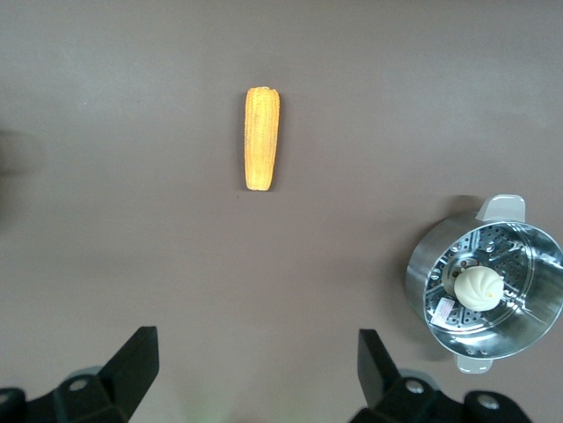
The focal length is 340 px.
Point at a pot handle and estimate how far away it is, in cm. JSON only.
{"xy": [503, 206], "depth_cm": 52.1}
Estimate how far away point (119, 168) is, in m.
0.550
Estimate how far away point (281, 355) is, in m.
0.638
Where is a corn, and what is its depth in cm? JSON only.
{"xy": [262, 100], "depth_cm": 49.2}
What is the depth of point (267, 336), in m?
0.628
